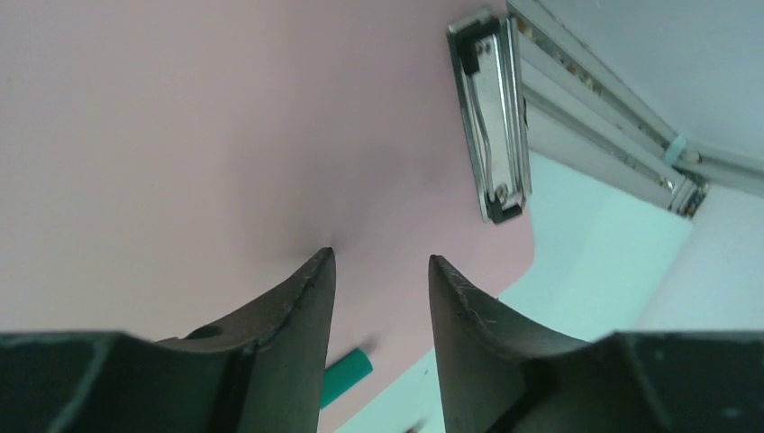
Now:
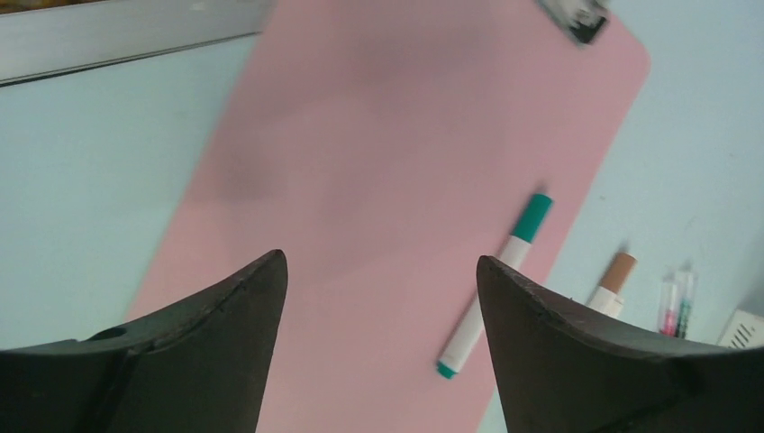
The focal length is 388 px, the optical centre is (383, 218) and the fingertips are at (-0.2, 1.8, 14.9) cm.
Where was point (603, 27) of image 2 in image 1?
[514, 213]
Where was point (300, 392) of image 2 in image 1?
out of view
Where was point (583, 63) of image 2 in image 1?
[481, 238]
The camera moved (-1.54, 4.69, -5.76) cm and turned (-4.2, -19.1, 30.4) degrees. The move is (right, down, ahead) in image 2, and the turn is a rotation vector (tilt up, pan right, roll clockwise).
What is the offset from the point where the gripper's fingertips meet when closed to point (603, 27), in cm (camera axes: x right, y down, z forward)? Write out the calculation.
Same point in image 1: (514, 213)
Lens distortion: small
Corrected for the turn = (514, 213) rotated by (4.2, 19.1, -30.4) degrees = (644, 65)
Disparity in x = 644 - 603 = 41 px
Pixels from centre = 644 - 383 = 261 px
Depth = (focal length × move right - pixels from centre × move ahead) / disparity = (388 × (-1.54) - 261 × (-5.76)) / 41 = (-597.52 - (-1503.36)) / 41 = 905.84 / 41 = 22.1 cm
Right of the camera = (x - centre x) × depth / focal length = (603 - 383) × 22.1 / 388 = 12.5 cm
Down from the camera = (y - centre y) × depth / focal length = (27 - 218) × 22.1 / 388 = -10.9 cm
From the fingertips = (right, down, depth) - fingertips = (12.5, -10.9, 22.1) - (-0.2, 1.8, 14.9) = (12.7, -12.7, 7.2) cm
Between the fingers? no
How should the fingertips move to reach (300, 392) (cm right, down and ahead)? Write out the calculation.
Same point in image 1: out of view, so can't triangulate
Depth ≈ 19.7 cm
Right of the camera = (x - centre x) × depth / focal length = (300 - 383) × 19.7 / 388 = -4.2 cm
Down from the camera = (y - centre y) × depth / focal length = (392 - 218) × 19.7 / 388 = 8.8 cm
From the fingertips = (right, down, depth) - fingertips = (-4.2, 8.8, 19.7) - (-0.2, 1.8, 14.9) = (-4.0, 7.0, 4.8) cm
Between the fingers? no
